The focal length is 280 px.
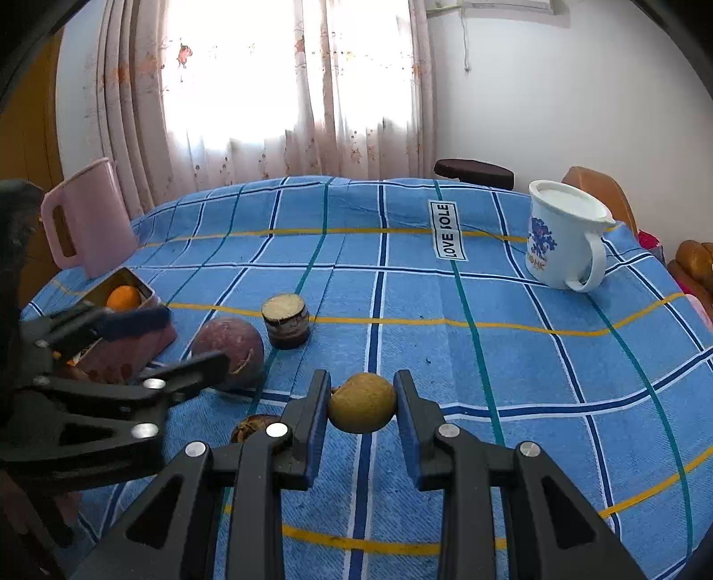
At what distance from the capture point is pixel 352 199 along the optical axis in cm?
34.0

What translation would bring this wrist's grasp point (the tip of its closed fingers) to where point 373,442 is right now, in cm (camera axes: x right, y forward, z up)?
(0.7, 0.8, -3.8)

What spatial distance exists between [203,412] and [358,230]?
26.8 centimetres

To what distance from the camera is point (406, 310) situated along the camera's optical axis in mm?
223

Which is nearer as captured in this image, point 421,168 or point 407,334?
point 407,334

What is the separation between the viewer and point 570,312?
20.8 cm

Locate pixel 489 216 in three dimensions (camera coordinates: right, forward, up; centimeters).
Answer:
(16.6, 30.6, 11.5)

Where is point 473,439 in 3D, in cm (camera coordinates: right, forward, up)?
(3.5, 7.2, -4.0)

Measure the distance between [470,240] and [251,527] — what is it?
1.100ft

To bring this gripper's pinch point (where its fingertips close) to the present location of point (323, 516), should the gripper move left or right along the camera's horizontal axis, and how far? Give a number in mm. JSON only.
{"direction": "left", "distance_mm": 19}

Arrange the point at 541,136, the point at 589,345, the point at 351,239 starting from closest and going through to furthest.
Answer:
the point at 589,345, the point at 351,239, the point at 541,136

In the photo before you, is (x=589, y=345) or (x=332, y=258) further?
(x=332, y=258)

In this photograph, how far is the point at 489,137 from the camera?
1770 millimetres

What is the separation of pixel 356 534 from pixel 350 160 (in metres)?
1.738

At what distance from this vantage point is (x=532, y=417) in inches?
5.31

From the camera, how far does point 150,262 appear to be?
1.140ft

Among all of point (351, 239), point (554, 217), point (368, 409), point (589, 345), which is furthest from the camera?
point (351, 239)

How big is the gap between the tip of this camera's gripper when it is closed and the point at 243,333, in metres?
0.081

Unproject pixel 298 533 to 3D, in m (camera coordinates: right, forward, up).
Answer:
(-0.030, 0.097, -0.111)

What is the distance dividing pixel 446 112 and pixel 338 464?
102.54 inches

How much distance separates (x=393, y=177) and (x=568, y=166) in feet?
4.780

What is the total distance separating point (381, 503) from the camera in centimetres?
11.0

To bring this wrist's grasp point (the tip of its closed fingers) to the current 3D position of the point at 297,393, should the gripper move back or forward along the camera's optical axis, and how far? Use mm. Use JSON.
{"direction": "forward", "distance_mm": 38}

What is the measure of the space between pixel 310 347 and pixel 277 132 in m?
1.339

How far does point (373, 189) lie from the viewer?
33.7cm

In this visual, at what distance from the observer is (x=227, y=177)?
1.029 meters

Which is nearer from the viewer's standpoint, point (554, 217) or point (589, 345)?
point (589, 345)
